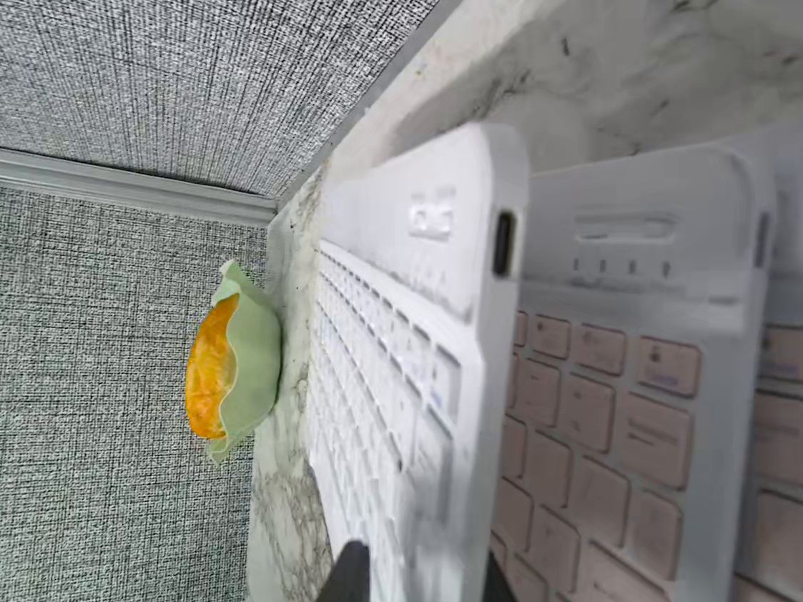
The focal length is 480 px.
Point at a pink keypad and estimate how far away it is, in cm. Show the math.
Position in the image: (588, 398)
Edge pixels: (582, 443), (590, 380)
Size in pixels = sqrt((590 - 582)**2 + (443 - 380)**2) = 64 px
Real size ~ 1.5 cm
Depth = focal length * real size / size in pixels = 480 * 1.5 / 64 = 11.2 cm
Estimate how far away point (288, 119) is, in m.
0.518
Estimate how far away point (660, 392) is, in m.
0.103
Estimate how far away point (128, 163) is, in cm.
67.4
